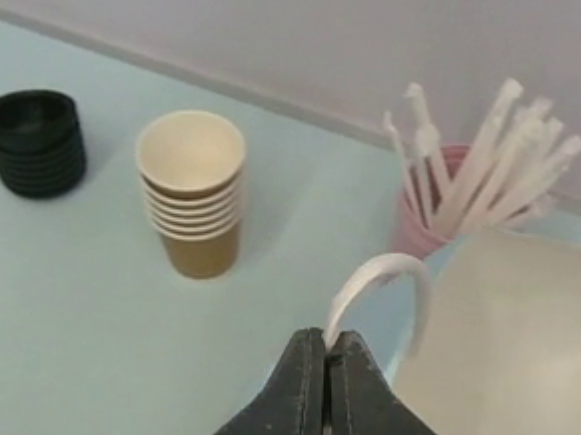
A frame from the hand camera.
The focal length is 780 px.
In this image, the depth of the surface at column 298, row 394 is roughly 10.6 cm.
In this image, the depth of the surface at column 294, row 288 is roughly 74.2 cm.
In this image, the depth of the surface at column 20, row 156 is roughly 74.6 cm.
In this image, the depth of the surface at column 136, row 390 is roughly 67.7 cm.
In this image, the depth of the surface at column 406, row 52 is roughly 78.5 cm.
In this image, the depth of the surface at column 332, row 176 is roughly 83.1 cm.
